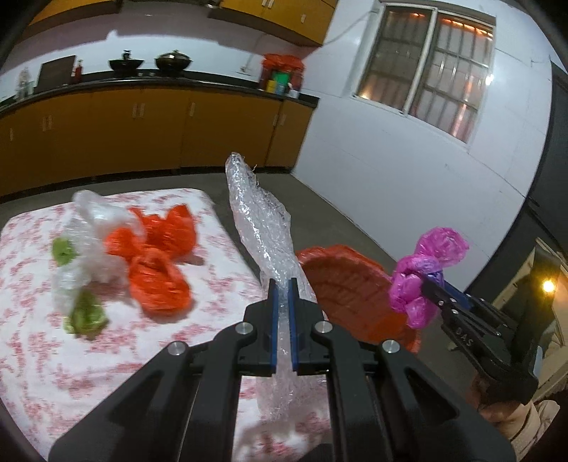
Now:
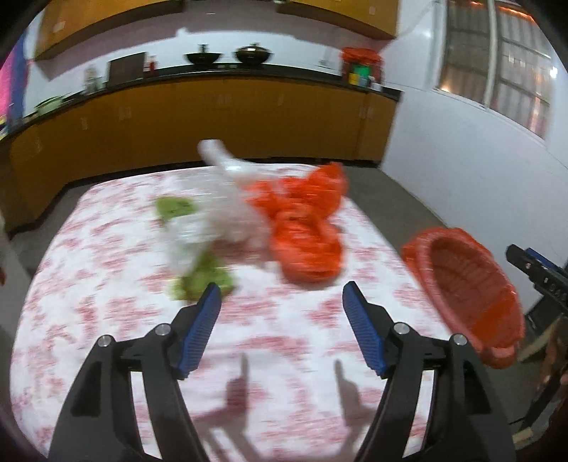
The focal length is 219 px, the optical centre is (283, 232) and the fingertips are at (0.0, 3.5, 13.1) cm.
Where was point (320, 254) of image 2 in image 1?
[163, 295]
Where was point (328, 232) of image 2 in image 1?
[173, 273]
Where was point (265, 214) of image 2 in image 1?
[123, 259]
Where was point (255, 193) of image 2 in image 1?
[111, 243]
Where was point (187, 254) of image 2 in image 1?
[68, 298]
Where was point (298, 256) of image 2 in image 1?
[146, 297]
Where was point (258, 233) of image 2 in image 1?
[121, 274]
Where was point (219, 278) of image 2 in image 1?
[95, 314]
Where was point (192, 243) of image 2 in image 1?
[70, 288]
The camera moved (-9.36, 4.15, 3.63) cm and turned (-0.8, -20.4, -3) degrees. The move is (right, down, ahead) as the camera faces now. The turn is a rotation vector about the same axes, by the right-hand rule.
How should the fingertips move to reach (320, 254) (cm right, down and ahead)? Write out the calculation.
In image 1: (163, 295)
Lens distortion: too large to triangulate
Depth by eye ≈ 22.1 cm
Right of the camera ≈ 3.9 cm
Down from the camera ≈ 2.2 cm
Offset = (right, down, depth) - fingertips = (3.9, 2.2, 22.1) - (0.0, 3.5, 13.1) = (3.9, -1.3, 9.0) cm
If I closed now, would that point be between the fingertips? no
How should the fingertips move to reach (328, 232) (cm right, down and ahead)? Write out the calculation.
In image 1: (173, 273)
Lens distortion: too large to triangulate
Depth by eye ≈ 23.5 cm
Right of the camera ≈ 5.0 cm
Down from the camera ≈ 0.0 cm
Offset = (right, down, depth) - fingertips = (5.0, 0.0, 23.5) - (0.0, 3.5, 13.1) = (5.0, -3.5, 10.4) cm
If I closed now, would that point be between the fingertips? no
